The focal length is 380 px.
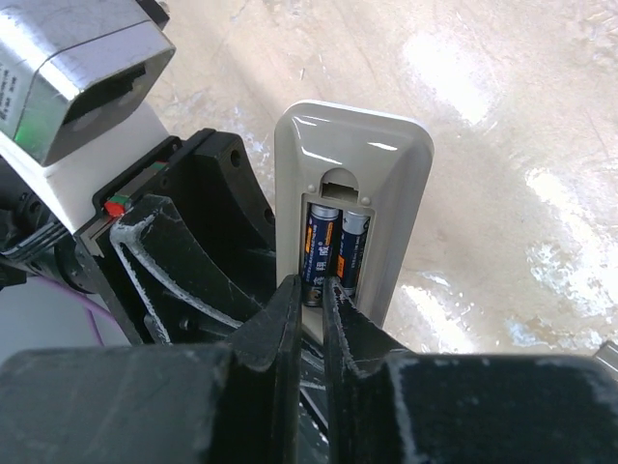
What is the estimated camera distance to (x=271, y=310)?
0.10 meters

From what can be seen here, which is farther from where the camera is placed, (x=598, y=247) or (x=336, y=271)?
(x=598, y=247)

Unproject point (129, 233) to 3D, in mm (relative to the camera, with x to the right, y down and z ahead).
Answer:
(-60, -1, 122)

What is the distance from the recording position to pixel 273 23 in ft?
1.05

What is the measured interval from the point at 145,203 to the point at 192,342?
73mm

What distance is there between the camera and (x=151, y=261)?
128mm

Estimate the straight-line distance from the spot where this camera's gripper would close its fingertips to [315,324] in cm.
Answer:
2.2

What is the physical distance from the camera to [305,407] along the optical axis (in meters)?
0.33

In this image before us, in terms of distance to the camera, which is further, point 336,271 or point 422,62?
point 422,62

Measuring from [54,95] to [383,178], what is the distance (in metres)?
0.09

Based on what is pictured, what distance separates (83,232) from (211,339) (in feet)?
0.24

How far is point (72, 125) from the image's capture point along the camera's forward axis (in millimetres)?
103

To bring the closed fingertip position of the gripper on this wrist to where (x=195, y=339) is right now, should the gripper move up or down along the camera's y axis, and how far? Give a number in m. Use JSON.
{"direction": "down", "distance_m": 0.029}

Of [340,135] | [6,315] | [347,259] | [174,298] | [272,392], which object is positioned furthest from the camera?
[6,315]

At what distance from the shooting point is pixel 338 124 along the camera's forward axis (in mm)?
109

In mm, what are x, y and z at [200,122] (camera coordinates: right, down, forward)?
(-111, -110, 360)

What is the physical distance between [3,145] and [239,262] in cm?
10.1

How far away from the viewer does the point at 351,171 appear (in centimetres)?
11.2

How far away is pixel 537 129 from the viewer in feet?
0.81

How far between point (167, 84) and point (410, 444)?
0.41 m

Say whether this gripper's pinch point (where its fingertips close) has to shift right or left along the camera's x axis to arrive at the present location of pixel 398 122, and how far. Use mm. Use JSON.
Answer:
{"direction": "right", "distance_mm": 24}

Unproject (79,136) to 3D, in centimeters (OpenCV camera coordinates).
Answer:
(-7.2, -3.1, 11.5)

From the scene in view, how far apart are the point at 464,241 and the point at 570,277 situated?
0.07 m

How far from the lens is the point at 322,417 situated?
0.33 m

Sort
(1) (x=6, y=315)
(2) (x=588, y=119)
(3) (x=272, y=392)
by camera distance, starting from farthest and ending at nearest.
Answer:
(1) (x=6, y=315), (2) (x=588, y=119), (3) (x=272, y=392)

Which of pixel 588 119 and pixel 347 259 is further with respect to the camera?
pixel 588 119

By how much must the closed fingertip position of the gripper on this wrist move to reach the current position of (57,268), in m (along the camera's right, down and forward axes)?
(-0.117, -0.004, 0.022)
